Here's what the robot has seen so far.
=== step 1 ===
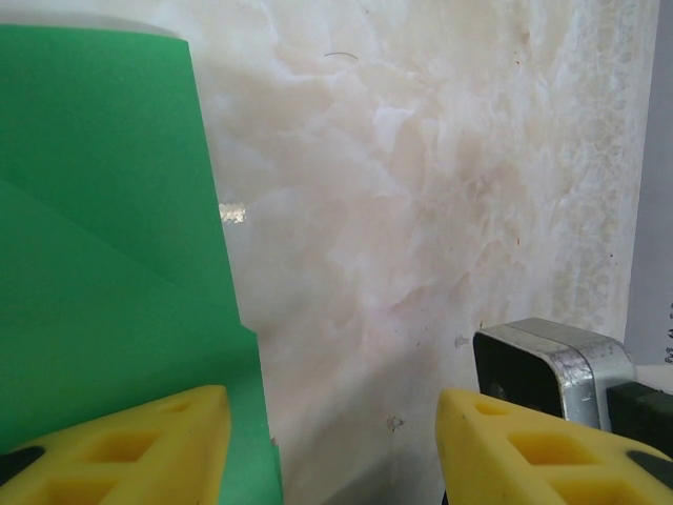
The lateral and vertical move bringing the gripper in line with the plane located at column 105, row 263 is 4.2 cm to the left and 3.8 cm up.
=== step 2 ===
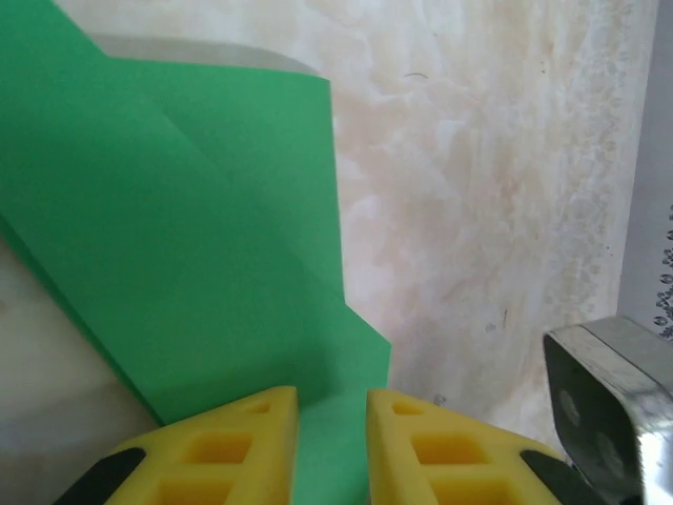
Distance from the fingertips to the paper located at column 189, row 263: 4.6 cm.
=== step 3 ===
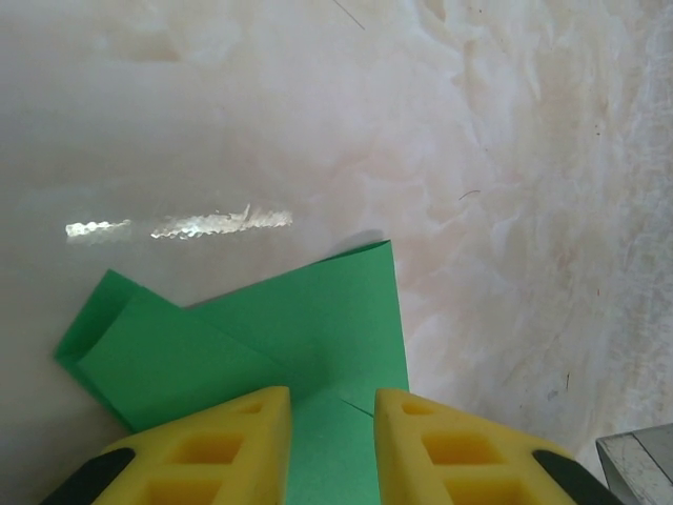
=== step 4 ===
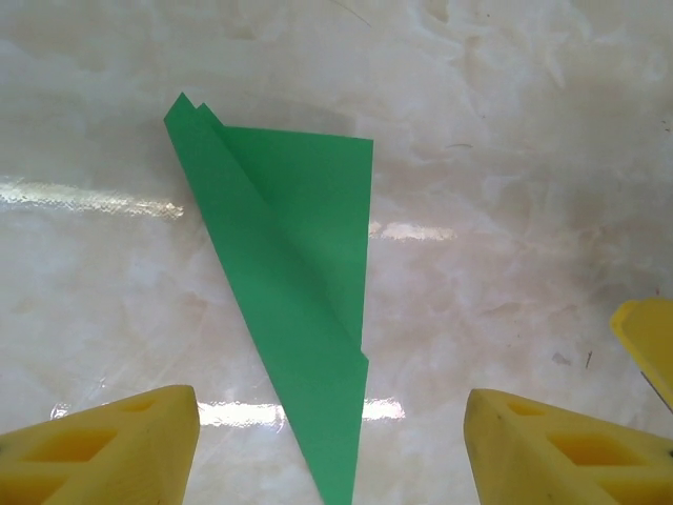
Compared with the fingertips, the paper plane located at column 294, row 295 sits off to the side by 1.6 cm to the left.
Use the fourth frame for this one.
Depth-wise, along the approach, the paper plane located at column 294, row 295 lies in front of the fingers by 8.0 cm.
